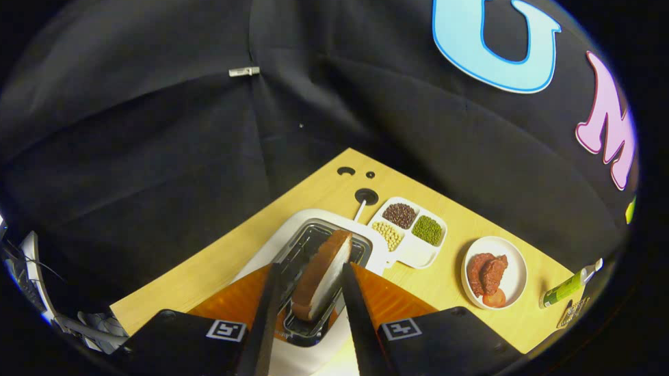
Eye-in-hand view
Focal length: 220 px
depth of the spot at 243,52 ~21.5 inches
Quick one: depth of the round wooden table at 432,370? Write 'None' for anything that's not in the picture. None
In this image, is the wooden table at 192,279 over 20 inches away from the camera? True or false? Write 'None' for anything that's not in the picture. False
